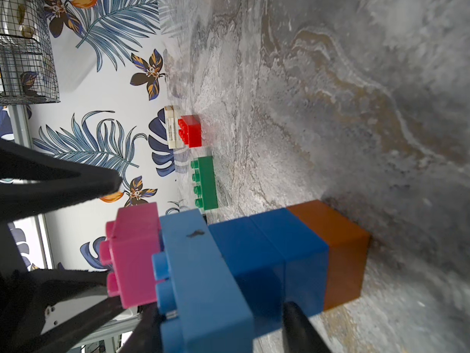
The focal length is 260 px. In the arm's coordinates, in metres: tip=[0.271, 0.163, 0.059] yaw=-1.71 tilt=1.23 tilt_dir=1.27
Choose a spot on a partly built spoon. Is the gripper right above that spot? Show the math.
Partly built spoon: pixel (268, 257)
Spot straight below the gripper: (353, 280)
Offset right in the image ≈ 0.003 m
Offset up in the image ≈ 0.023 m
Image right, in the arm's axes = (cos(yaw), sin(yaw)) = (cos(-1.71), sin(-1.71)) = (-0.139, -0.990)
Image up, in the arm's axes = (-sin(yaw), cos(yaw)) = (0.990, -0.139)
Move = offset right × image right + offset up × image up = 0.003 × (-0.139, -0.990) + 0.023 × (0.990, -0.139) = (0.022, -0.006) m
Goal = tip + move = (0.271, 0.163) + (0.022, -0.006) = (0.293, 0.157) m
Distance to move = √(0.022² + (-0.006)²) = 0.023 m
Lined up (within 0.02 m)? 0.023 ≥ 0.02, so no
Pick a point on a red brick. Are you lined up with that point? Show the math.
Red brick: pixel (191, 130)
Spot straight below the gripper: (353, 280)
Offset right in the image ≈ -0.285 m
Offset up in the image ≈ 0.020 m
Image right, in the arm's axes = (cos(yaw), sin(yaw)) = (cos(-1.71), sin(-1.71)) = (-0.139, -0.990)
Image up, in the arm's axes = (-sin(yaw), cos(yaw)) = (0.990, -0.139)
Move = offset right × image right + offset up × image up = -0.285 × (-0.139, -0.990) + 0.020 × (0.990, -0.139) = (0.059, 0.279) m
Goal = tip + move = (0.271, 0.163) + (0.059, 0.279) = (0.330, 0.442) m
Distance to move = √(0.059² + 0.279²) = 0.285 m
Lined up (within 0.02 m)? 0.285 ≥ 0.02, so no
